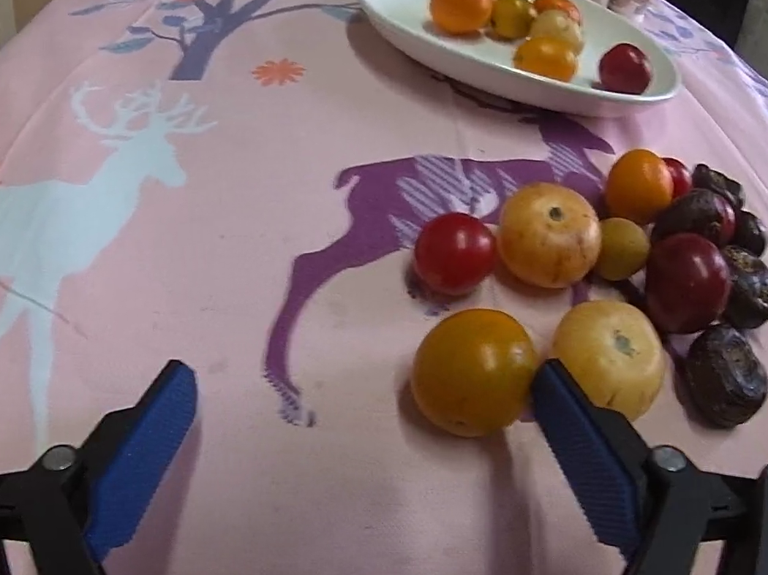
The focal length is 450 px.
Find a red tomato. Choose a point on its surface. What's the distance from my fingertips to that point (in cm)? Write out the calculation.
Where the fingertips would meet: pixel (361, 362), depth ≈ 13.1 cm
Red tomato: pixel (456, 247), depth ≈ 15.2 cm
Forward = object depth − fingertip depth = 15.2 − 13.1 = 2.1 cm
Right of the fingertips ≈ 3.3 cm
Down from the fingertips ≈ -3.4 cm
Straight-line distance = √(forward² + right² + down²) = √(2.1² + 3.3² + (-3.4)²) = 5.2 cm
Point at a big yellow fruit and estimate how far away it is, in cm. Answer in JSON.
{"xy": [472, 372], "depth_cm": 11.4}
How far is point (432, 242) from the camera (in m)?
0.155
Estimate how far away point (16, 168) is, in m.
0.190
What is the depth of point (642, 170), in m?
0.179
